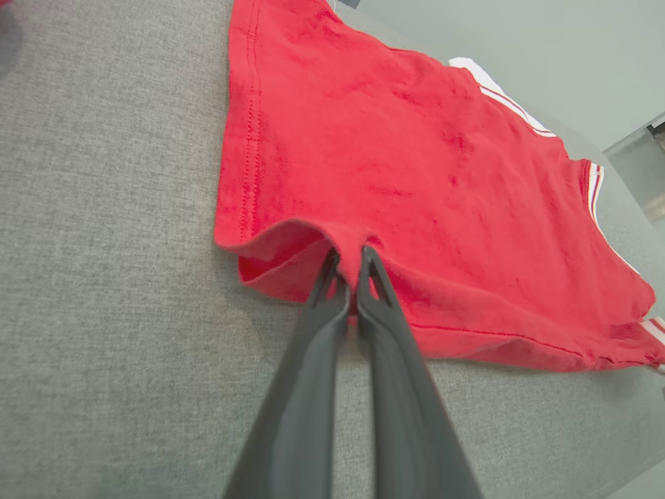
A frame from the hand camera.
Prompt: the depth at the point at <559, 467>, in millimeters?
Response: Somewhere near 212 mm.

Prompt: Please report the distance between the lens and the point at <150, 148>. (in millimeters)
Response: Its depth is about 158 mm.

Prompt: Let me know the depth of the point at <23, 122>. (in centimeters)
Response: Its depth is about 13.7 cm.

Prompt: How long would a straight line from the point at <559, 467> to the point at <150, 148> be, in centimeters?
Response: It comes to 30.5 cm.

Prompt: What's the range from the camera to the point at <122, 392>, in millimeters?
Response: Depth: 122 mm.

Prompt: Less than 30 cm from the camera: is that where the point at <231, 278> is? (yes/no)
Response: Yes.

